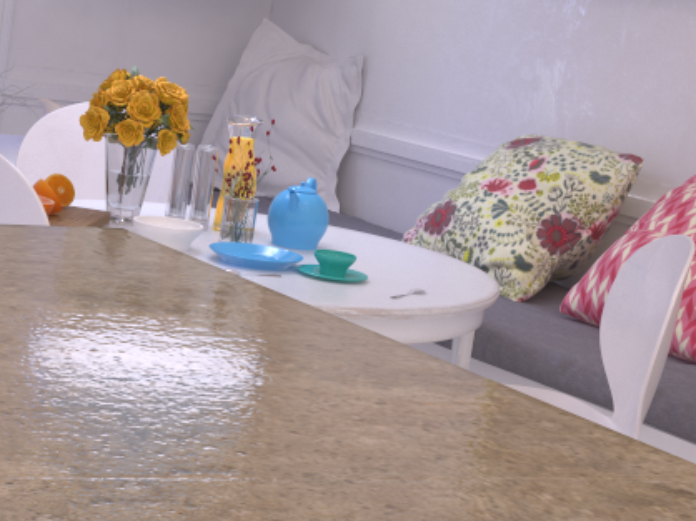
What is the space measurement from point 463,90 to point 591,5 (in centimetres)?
61

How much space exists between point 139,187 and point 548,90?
162cm

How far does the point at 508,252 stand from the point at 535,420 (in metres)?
2.68

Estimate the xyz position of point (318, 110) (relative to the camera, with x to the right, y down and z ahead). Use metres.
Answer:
(-0.10, -0.53, 5.26)

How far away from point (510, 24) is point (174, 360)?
11.5ft

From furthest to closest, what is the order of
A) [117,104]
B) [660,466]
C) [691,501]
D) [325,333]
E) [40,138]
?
[40,138] → [117,104] → [325,333] → [660,466] → [691,501]

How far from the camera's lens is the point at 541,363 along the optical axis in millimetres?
3407

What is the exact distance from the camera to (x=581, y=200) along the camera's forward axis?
3.97 m

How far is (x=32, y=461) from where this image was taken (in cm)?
98

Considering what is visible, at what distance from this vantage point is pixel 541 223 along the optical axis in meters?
3.98

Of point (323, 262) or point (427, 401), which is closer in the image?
point (427, 401)

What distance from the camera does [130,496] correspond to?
3.07 ft

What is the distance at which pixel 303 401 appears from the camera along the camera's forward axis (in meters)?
1.22

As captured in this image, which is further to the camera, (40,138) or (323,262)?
(40,138)

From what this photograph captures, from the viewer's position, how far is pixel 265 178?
5230 millimetres

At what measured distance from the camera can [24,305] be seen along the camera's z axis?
142 centimetres

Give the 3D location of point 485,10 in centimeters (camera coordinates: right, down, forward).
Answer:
(44, -81, 472)

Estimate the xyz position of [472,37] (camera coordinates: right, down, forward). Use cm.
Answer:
(40, -73, 476)

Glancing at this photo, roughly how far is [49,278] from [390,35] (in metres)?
3.66

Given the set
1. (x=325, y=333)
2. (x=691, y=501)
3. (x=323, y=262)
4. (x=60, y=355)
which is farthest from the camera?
(x=323, y=262)

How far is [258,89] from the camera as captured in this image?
5.36m

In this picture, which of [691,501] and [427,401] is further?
[427,401]

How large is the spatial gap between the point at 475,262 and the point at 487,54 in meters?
0.98
